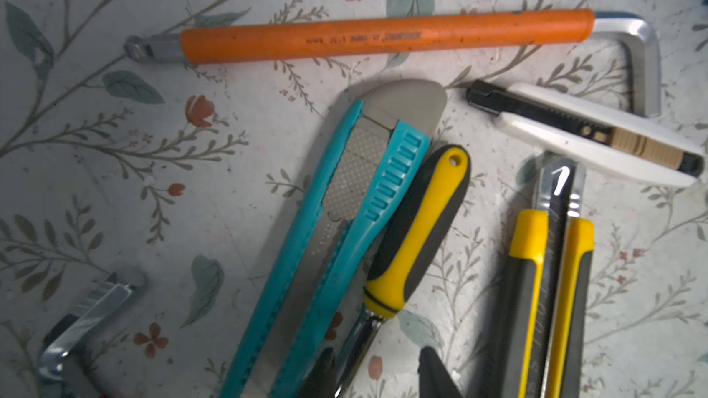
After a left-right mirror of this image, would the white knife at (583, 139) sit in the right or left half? left
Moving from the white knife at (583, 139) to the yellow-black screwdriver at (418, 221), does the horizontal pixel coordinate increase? no
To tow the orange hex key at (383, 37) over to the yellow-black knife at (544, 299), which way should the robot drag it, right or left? right
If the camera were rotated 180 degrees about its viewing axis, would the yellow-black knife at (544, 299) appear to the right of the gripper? no
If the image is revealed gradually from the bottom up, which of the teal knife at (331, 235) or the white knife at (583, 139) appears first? the teal knife
